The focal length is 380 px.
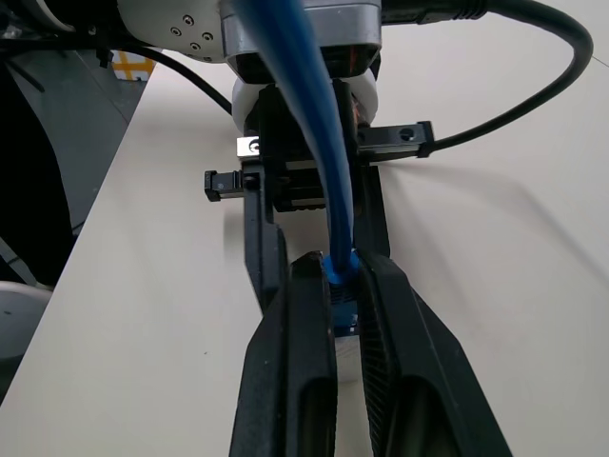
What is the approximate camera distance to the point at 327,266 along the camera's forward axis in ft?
0.293

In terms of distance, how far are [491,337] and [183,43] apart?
19.7 centimetres

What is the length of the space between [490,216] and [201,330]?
14.7cm

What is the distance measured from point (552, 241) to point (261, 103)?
0.149m

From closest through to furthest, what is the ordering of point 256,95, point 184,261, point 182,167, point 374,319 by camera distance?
point 374,319 < point 256,95 < point 184,261 < point 182,167

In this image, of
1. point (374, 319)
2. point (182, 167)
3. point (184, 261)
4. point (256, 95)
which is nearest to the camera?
point (374, 319)

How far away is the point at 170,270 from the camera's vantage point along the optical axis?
6.75 inches

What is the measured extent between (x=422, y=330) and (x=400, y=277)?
13mm

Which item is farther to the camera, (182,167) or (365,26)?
(182,167)

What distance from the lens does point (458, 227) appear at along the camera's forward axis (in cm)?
18.2

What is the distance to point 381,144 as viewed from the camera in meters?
0.140

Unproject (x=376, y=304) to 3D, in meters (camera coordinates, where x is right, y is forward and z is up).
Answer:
(0.014, 0.071, -0.014)

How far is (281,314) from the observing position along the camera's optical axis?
0.069m

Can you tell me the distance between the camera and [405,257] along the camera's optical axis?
0.563 ft

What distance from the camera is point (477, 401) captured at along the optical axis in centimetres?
5.7

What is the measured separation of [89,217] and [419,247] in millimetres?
169

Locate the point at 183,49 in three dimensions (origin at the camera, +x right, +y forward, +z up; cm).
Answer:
(-6.1, 19.5, 9.4)

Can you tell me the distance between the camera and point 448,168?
0.207 m

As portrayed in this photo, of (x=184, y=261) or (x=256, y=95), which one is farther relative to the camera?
(x=184, y=261)

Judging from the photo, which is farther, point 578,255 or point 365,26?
point 578,255

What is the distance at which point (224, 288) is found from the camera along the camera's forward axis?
0.535ft

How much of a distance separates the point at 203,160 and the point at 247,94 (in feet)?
0.299

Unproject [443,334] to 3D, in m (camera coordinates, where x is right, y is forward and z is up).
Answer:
(0.025, 0.066, -0.019)
